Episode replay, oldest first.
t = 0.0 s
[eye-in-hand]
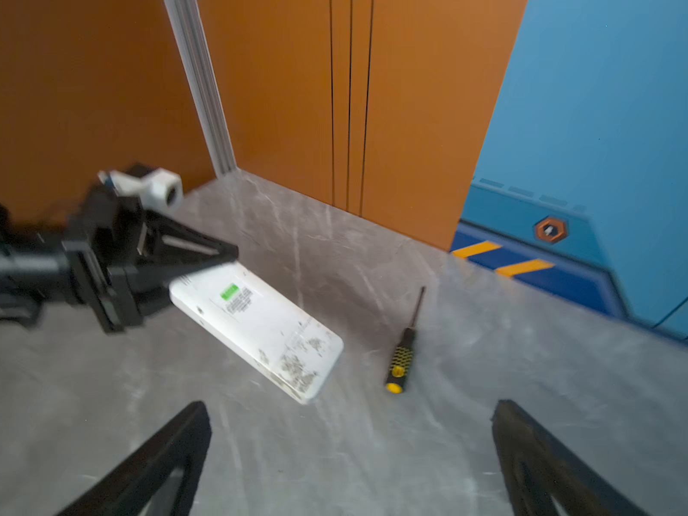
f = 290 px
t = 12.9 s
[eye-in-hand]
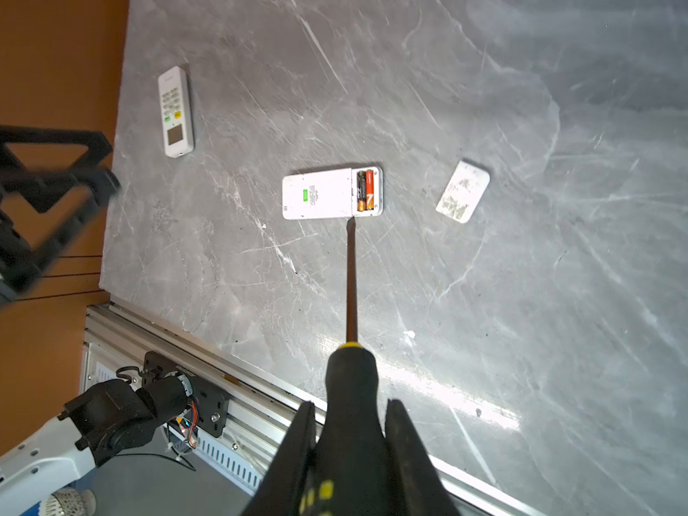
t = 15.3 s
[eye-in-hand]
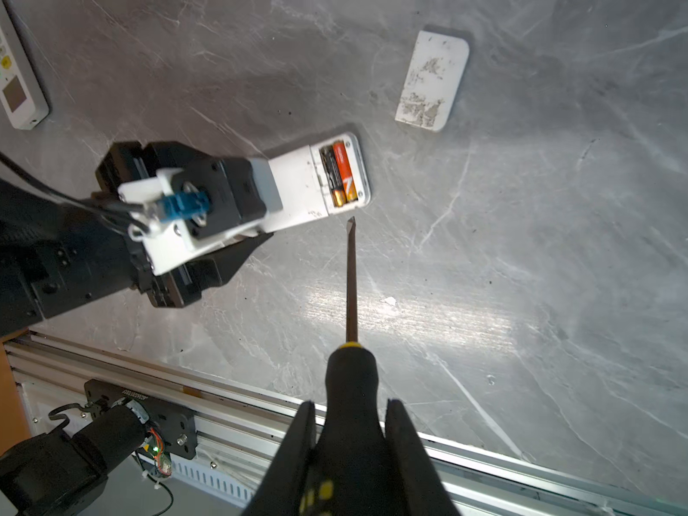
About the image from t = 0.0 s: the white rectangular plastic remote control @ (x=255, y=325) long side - 13.0 cm
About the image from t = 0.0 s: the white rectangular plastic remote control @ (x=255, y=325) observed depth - 22.6 cm
